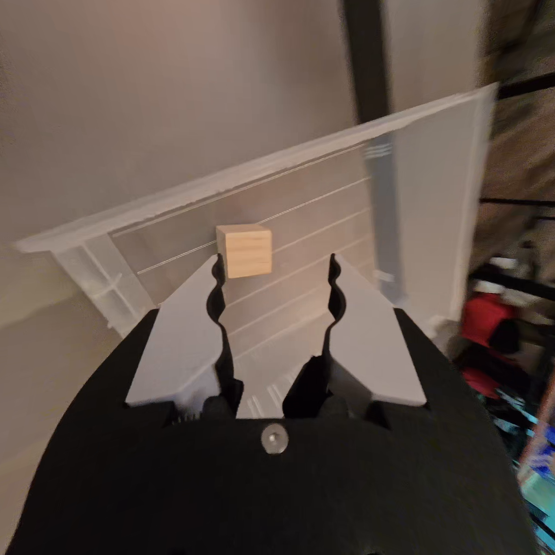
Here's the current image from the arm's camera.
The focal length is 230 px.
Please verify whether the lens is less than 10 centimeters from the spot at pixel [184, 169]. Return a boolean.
False
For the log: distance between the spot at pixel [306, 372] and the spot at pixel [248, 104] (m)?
~0.212 meters.
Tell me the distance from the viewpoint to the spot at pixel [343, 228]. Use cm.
~27.9 centimeters.
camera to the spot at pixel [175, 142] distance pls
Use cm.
~18.0 centimeters.
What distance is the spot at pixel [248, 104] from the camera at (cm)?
~19.2 centimeters.
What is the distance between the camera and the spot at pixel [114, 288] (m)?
~0.161 meters.
